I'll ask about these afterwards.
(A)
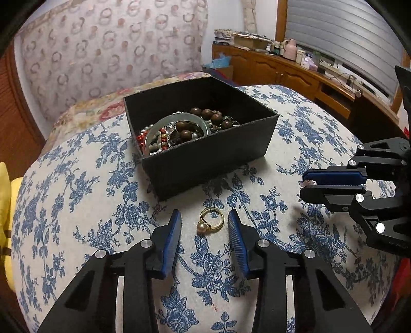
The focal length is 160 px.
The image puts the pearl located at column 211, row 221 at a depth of 0.129 meters.
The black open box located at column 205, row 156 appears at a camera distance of 0.122 meters.
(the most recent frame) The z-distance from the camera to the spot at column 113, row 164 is 0.168 meters.
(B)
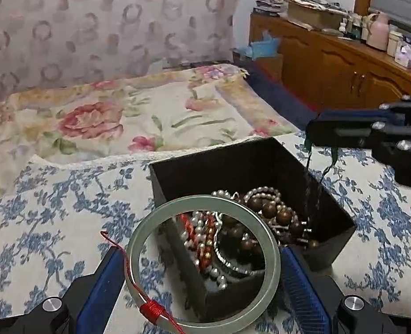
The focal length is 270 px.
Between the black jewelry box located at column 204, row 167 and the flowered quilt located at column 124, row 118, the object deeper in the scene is the flowered quilt.
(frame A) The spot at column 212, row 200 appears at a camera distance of 0.142 meters.
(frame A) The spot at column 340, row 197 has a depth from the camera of 0.081 meters.
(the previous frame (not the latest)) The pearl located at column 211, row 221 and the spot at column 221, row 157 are 0.055 meters apart.
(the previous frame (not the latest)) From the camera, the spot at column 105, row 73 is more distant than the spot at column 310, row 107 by 0.971 meters.
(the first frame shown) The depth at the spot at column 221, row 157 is 0.134 meters.
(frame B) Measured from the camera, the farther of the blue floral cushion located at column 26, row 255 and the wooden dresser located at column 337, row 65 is the wooden dresser.
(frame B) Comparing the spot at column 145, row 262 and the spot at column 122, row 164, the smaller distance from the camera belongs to the spot at column 145, row 262.
